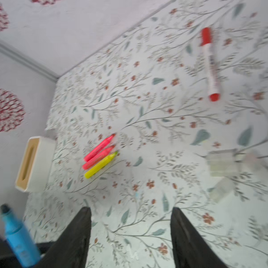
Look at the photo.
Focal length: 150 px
> Work out how far left or right the yellow pen at pixel 101,164 is from the claw. In inches, please.
2.7 inches to the left
> Going 6 inches along the direction the fingers point: short of the yellow pen at pixel 101,164 still?
yes
